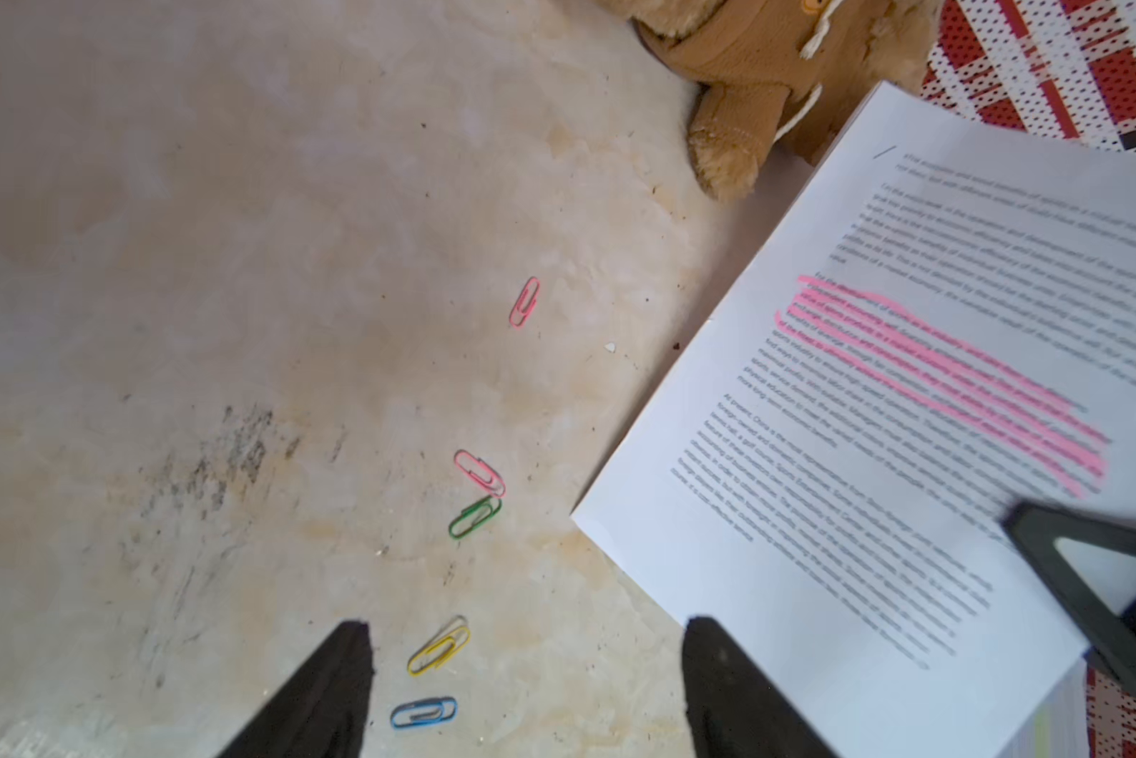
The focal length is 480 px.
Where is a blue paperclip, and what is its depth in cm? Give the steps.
Pixel: (428, 711)
Edges: (389, 718), (457, 707)
Span in the image = √((457 - 389)² + (718 - 707)²) = 69 px
Physical span ≈ 2.8 cm
Depth = focal length × physical span / span in the image = 480 × 2.8 / 69 = 19.5 cm
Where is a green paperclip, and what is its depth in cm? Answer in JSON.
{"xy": [491, 503], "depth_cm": 22.5}
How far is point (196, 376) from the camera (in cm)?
17.5
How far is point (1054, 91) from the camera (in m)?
0.409
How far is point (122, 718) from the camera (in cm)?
15.6
